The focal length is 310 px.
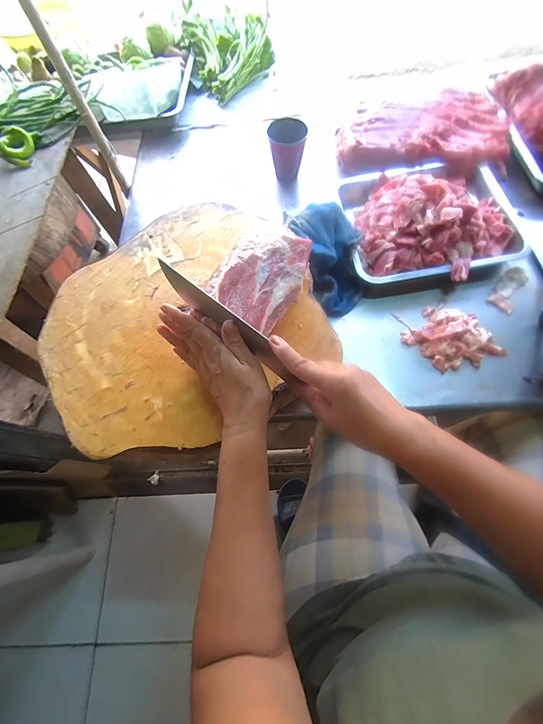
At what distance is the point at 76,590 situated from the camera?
931 millimetres

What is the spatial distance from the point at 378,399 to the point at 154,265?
0.389 metres

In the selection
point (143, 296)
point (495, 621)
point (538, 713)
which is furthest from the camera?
point (143, 296)

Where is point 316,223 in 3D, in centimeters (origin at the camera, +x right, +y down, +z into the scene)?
(7.7, -23.7, 53.5)

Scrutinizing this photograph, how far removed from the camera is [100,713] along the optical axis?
2.874 feet

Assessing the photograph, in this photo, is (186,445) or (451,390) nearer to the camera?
(186,445)

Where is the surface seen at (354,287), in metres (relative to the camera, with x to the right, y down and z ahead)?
(0.149, -0.133, 0.563)

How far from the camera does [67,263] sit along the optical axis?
1343 mm

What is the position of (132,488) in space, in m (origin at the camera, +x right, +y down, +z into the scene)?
(-0.479, 0.435, 1.075)

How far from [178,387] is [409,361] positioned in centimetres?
36.2

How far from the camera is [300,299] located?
45.7cm

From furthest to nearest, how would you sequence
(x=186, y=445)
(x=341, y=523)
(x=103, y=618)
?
(x=103, y=618) → (x=341, y=523) → (x=186, y=445)

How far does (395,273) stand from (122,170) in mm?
848

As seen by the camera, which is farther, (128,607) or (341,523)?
(128,607)

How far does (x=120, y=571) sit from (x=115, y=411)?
884 mm

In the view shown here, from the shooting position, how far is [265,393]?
1.100 ft

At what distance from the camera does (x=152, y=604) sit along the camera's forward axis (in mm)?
963

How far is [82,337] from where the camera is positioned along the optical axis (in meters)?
0.440

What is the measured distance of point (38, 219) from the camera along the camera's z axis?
1.593ft

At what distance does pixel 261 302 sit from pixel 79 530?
115.1 cm

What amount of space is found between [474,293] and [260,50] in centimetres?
84.4

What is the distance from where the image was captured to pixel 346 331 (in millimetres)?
540

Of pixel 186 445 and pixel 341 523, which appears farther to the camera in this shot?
pixel 341 523
